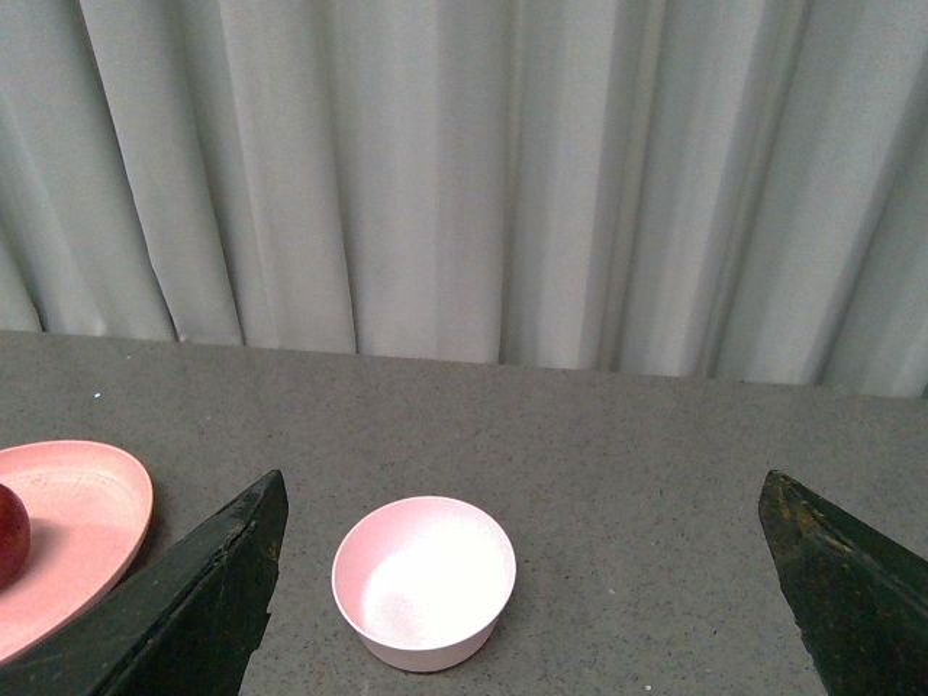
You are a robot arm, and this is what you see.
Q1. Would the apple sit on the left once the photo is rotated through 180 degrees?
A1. no

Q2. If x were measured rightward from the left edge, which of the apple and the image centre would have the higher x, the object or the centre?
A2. the centre

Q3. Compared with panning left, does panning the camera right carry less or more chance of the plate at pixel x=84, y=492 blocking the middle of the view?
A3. less

